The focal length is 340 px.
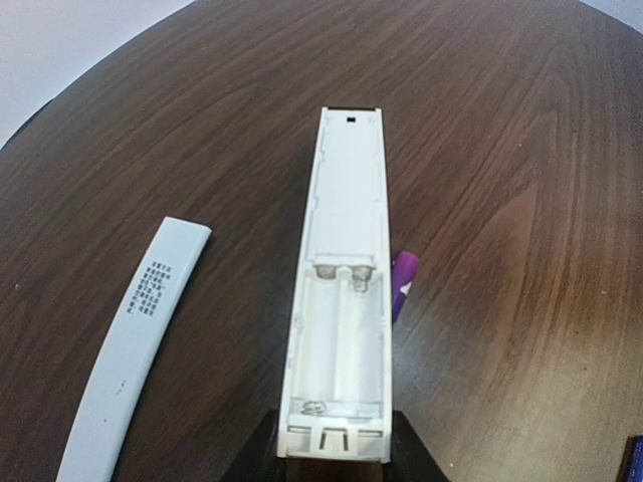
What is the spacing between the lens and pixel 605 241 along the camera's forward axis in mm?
136

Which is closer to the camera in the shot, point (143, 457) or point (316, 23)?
point (143, 457)

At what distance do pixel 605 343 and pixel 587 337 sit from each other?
1.1 cm

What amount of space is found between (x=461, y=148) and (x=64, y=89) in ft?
1.300

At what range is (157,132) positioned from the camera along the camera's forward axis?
0.197 metres

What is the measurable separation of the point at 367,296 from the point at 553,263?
9.6cm

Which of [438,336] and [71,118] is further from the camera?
[71,118]

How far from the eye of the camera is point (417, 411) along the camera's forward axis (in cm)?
11.1

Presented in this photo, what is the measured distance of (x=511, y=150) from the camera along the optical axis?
0.167 metres

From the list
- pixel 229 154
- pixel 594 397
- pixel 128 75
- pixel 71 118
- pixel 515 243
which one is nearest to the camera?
pixel 594 397

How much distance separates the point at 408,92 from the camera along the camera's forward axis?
0.195 meters

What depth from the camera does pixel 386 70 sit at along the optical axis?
20.9cm

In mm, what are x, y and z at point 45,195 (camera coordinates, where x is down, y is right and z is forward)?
(-40, -205, 183)

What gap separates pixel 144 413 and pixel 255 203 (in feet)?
0.357

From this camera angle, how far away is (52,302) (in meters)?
0.141

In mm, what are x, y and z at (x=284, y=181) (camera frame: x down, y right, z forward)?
(-35, -22, 165)

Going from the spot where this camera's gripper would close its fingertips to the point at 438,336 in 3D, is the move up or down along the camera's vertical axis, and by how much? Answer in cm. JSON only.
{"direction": "up", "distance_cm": 2.0}

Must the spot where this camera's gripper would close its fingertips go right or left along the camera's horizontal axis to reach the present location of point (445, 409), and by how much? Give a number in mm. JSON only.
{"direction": "right", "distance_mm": 41}

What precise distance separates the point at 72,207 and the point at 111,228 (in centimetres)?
4.8

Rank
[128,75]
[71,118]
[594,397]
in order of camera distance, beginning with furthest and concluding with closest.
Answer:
[128,75] > [71,118] > [594,397]

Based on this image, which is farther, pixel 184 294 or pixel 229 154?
pixel 229 154

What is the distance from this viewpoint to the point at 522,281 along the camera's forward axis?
13.1 cm

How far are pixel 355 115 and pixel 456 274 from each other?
0.086m

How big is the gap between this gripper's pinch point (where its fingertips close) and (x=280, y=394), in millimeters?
31

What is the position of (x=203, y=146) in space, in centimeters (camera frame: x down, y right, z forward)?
(-6.2, -7.5, 18.4)

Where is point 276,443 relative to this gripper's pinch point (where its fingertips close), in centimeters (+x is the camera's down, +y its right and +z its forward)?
(-0.3, -1.5, -1.6)

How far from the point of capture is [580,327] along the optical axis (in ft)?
0.386
